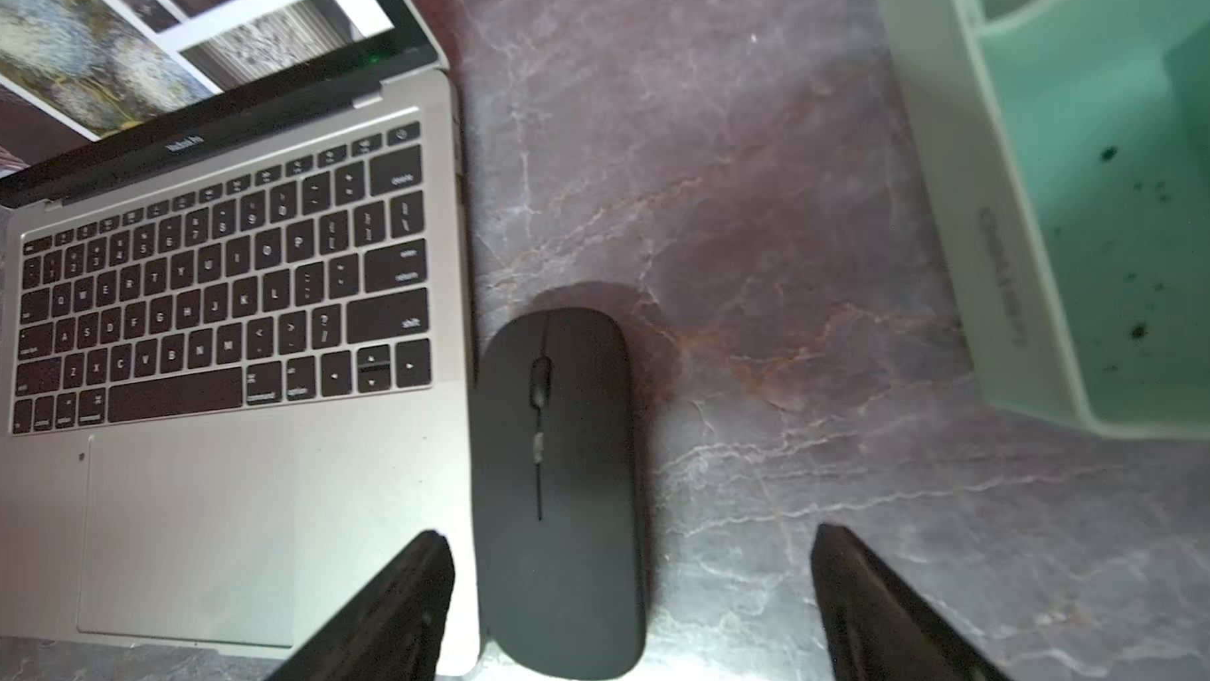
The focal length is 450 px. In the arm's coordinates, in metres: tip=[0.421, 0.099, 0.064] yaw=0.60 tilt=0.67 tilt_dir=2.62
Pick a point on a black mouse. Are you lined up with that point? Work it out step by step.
Black mouse: at (559, 497)
Where the gripper would land if lowered straight down: (683, 490)
Gap right in the picture ~ -0.040 m
Gap up in the picture ~ -0.004 m
Picture right, in the arm's axes = (cos(yaw), sin(yaw)) = (cos(0.60), sin(0.60)) = (0.825, 0.565)
Picture up, in the arm's axes = (-sin(yaw), cos(yaw)) = (-0.565, 0.825)
Move = gap right * picture right + gap up * picture up = -0.040 * (0.825, 0.565) + (-0.004) * (-0.565, 0.825) = (-0.031, -0.026) m
Target = tip + move = (0.421, 0.099) + (-0.031, -0.026) = (0.390, 0.073) m
Distance to move = sqrt((-0.031)**2 + (-0.026)**2) = 0.040 m
Lined up (within 0.02 m)? 0.040 >= 0.02, so no
